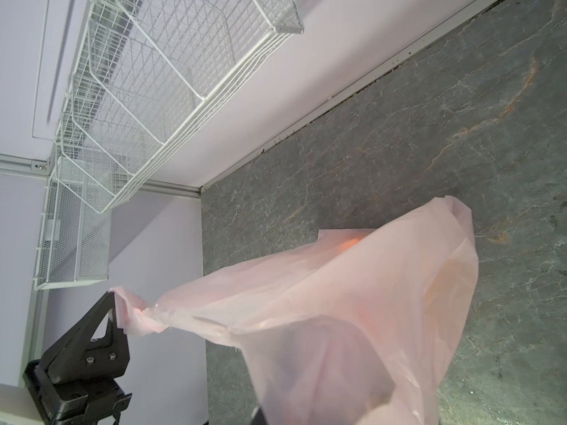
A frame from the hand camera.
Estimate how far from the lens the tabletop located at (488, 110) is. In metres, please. I'd say 0.310 m.
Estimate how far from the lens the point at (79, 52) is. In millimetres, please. 349 mm from the camera.
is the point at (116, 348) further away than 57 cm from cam No.
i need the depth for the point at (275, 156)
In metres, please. Close to 0.593 m.
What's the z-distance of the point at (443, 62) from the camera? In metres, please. It's about 0.351 m away.
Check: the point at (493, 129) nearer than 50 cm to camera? Yes.
